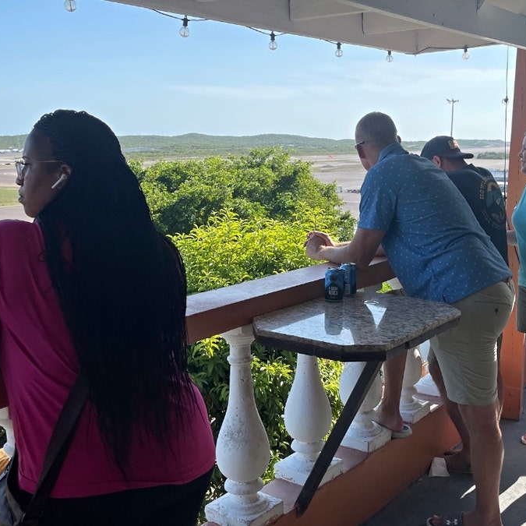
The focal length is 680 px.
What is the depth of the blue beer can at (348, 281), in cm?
260.2
